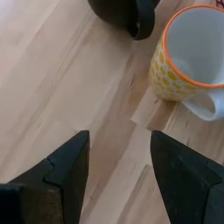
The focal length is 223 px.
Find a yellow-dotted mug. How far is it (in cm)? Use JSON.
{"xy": [198, 52], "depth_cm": 27.6}
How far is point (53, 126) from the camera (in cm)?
29.5
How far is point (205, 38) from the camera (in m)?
0.252
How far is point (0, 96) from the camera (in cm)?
30.2
